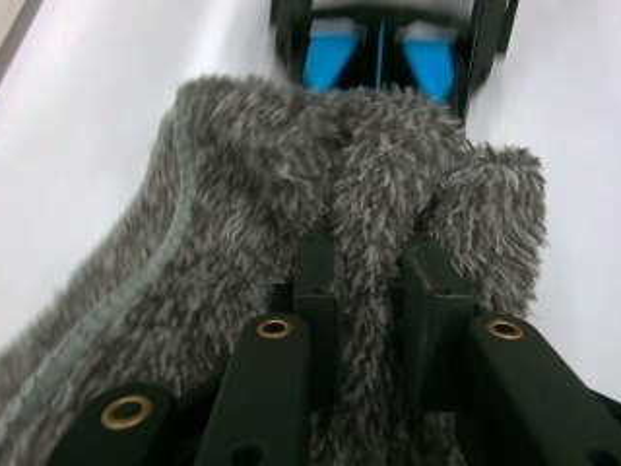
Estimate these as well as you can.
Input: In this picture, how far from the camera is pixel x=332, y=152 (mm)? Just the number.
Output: 117
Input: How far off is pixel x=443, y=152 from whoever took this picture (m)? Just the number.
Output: 0.111
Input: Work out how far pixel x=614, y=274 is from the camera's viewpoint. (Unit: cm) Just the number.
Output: 14.1
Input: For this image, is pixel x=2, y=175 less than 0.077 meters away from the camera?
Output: No
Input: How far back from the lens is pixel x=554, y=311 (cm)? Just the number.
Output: 13.8
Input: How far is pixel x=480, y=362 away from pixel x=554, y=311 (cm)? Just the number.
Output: 9.1
